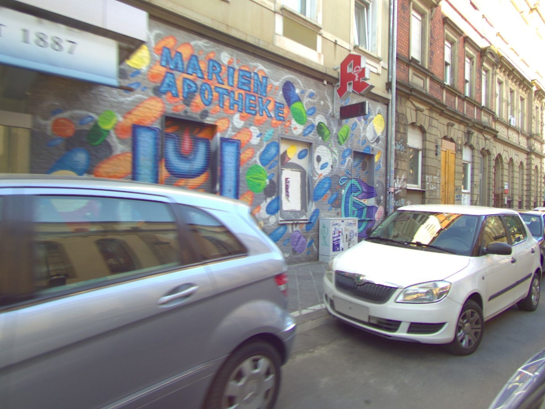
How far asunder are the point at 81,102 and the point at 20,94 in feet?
2.51

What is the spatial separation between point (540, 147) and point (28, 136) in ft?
84.0

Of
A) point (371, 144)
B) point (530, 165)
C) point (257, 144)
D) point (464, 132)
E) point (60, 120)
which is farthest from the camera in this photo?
point (530, 165)

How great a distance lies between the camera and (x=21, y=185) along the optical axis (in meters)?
1.47

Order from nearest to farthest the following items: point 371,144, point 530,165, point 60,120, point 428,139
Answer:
1. point 60,120
2. point 371,144
3. point 428,139
4. point 530,165

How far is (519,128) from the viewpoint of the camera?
62.8 feet

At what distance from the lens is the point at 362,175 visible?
954cm

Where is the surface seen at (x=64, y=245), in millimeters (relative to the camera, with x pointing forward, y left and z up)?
(2735, 1721, -325)

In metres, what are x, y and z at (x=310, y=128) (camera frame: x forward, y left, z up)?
(7.76, -0.86, 1.65)

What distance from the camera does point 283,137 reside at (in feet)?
24.0

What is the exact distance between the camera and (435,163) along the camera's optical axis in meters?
12.0

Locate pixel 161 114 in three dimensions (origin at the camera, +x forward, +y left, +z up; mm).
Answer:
(5350, 1788, 1392)

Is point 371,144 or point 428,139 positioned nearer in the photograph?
point 371,144

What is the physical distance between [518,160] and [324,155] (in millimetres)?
16573

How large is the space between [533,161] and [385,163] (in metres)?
16.5

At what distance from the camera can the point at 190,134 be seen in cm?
591

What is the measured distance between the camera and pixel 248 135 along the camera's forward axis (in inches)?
257

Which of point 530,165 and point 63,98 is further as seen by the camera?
point 530,165

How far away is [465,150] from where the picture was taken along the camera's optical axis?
46.5 feet

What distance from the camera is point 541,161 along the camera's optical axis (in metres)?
22.3

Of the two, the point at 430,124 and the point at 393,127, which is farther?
the point at 430,124

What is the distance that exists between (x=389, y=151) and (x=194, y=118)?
250 inches

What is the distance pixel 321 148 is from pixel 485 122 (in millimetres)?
10800
